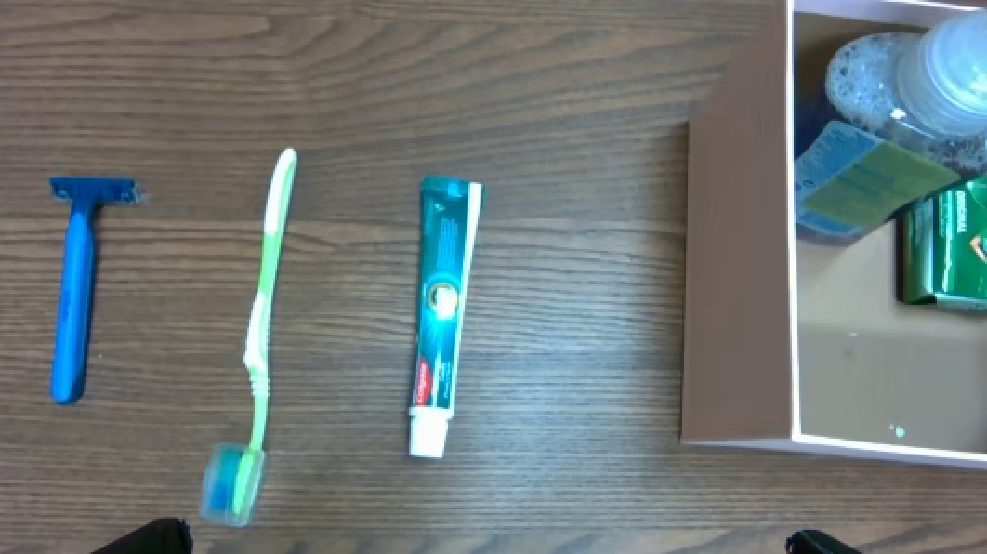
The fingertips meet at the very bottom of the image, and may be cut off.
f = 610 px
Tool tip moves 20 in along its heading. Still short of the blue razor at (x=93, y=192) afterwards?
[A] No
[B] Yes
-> A
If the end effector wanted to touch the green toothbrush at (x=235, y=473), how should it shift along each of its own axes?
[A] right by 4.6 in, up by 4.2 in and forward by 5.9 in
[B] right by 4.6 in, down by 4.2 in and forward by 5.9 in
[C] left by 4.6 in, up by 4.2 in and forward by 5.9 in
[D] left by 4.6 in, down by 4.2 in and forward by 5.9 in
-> D
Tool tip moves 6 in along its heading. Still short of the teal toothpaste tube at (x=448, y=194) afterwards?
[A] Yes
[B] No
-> A
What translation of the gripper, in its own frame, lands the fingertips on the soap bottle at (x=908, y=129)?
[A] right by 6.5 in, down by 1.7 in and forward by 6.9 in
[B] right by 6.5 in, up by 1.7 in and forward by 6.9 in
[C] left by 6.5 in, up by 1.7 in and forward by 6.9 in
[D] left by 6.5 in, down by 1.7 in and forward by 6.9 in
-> B
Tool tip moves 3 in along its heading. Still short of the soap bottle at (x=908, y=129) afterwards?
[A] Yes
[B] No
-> A
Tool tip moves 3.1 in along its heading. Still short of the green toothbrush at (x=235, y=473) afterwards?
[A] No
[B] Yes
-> B
